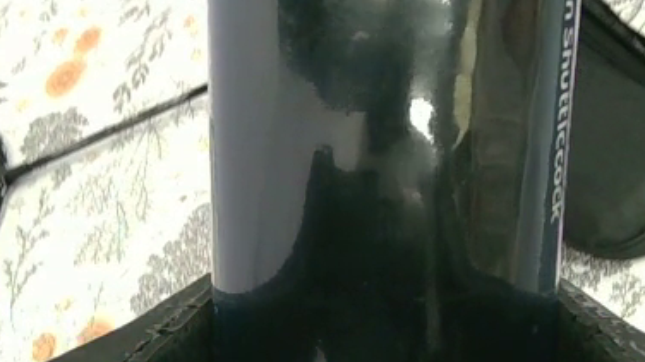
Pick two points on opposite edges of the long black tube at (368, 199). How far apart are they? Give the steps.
Real size ≈ 5.9 cm
Edges: (213, 199), (561, 199)
Size in the image = 561 − 213 = 348 px
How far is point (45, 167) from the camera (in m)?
0.503
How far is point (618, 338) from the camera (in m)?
0.105
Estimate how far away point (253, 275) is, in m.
0.108
